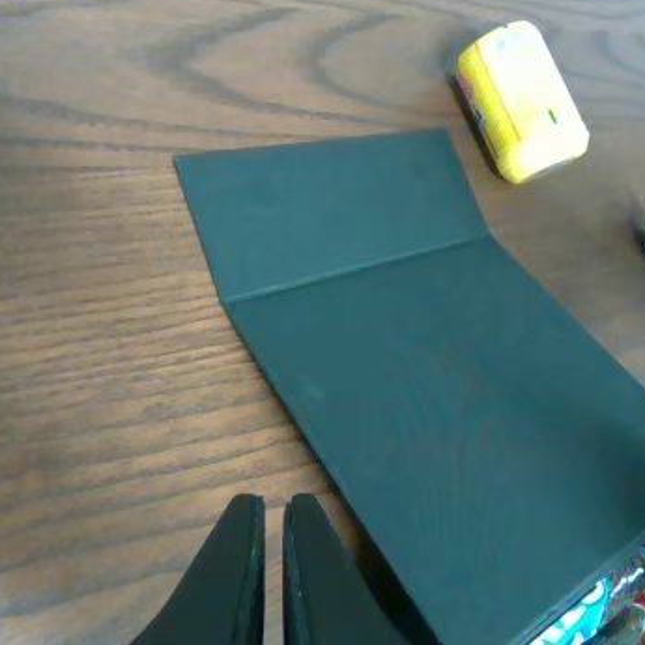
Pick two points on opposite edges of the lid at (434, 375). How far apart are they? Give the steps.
Physical size ≈ 25.2 cm
Edge pixels: (250, 151), (598, 574)
Size in the image = √((598 − 250)² + (574 − 151)²) = 548 px
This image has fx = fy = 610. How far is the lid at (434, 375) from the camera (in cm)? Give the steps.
Depth = focal length × physical size ÷ size in the image = 610 × 25.2 ÷ 548 = 28.1 cm
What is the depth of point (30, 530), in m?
0.227
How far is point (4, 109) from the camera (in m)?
0.267
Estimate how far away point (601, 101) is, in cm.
51.3
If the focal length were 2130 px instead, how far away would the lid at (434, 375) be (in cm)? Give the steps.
Depth = focal length × physical size ÷ size in the image = 2130 × 25.2 ÷ 548 = 97.9 cm
